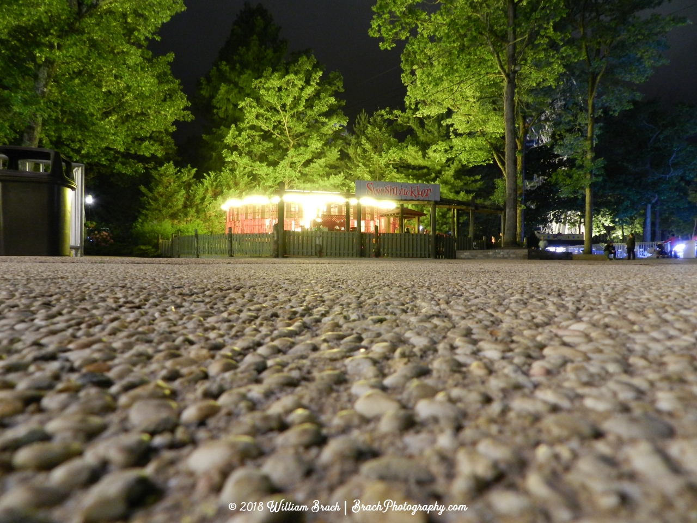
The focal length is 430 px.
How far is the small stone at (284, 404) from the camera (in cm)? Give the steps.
Endpoints: (267, 413), (298, 397)
Physical span ≈ 8.5 cm
Apparent span = √((298 - 267)² + (413 - 397)²) = 35 px
Depth = focal length × physical span / apparent span = 430 × 8.5 / 35 = 104.4 cm
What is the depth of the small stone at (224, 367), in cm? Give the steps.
Endpoints: (207, 373), (236, 362)
Physical span ≈ 9.8 cm
Apparent span = √((236 - 207)² + (373 - 362)²) = 31 px
Depth = focal length × physical span / apparent span = 430 × 9.8 / 31 = 135.9 cm
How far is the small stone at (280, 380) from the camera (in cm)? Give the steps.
Endpoints: (263, 383), (297, 378)
Physical span ≈ 10.0 cm
Apparent span = √((297 - 263)² + (383 - 378)²) = 34 px
Depth = focal length × physical span / apparent span = 430 × 10.0 / 34 = 126.5 cm
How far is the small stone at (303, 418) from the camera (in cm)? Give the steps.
Endpoints: (285, 419), (315, 416)
Physical span ≈ 7.0 cm
Apparent span = √((315 - 285)² + (419 - 416)²) = 30 px
Depth = focal length × physical span / apparent span = 430 × 7.0 / 30 = 100.3 cm
